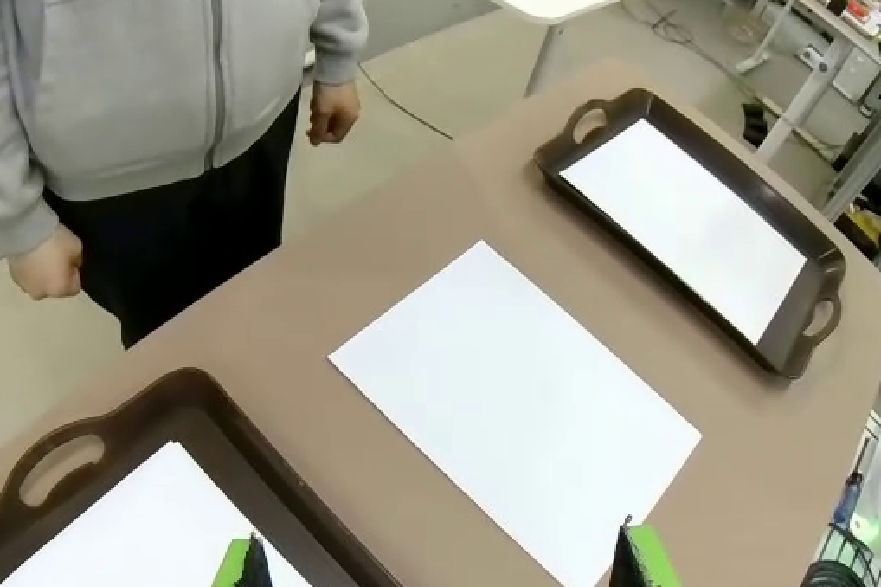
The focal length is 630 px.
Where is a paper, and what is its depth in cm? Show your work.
Position in the image: (508, 395)
Edges: (403, 300), (643, 520)
Size in the image = sqrt((643 - 403)^2 + (520 - 300)^2) = 326 px
True size ≈ 29.5 cm
Depth = focal length * true size / size in the image = 630 * 29.5 / 326 = 57.0 cm
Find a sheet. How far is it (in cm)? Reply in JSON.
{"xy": [132, 565], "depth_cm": 41.2}
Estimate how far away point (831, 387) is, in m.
0.64
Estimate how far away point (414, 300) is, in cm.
58.0
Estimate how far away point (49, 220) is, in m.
0.57
